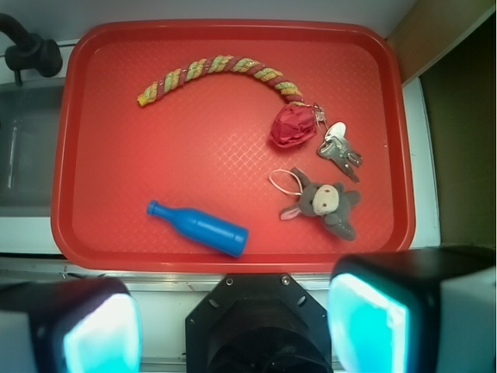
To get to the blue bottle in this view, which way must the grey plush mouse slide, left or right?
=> left
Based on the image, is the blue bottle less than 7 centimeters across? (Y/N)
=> Y
